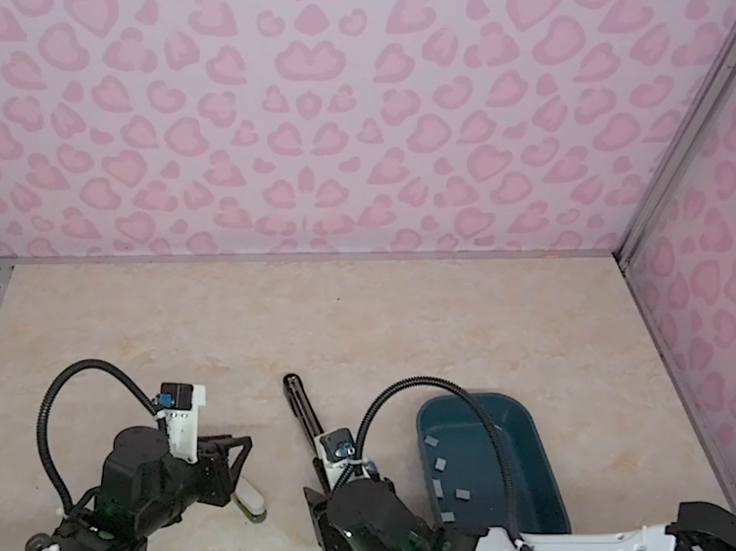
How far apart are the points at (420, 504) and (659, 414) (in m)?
0.412
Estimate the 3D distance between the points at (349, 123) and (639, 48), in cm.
42.6
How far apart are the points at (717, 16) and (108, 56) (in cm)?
85.6
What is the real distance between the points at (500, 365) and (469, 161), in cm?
34.1
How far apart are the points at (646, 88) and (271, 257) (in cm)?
65.9
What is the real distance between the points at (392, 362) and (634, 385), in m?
0.379
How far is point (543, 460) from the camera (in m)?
0.905
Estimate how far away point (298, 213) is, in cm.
119.4
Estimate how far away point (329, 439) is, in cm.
74.2
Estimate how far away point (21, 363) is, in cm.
109.5
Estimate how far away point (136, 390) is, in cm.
75.0
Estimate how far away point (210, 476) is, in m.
0.764
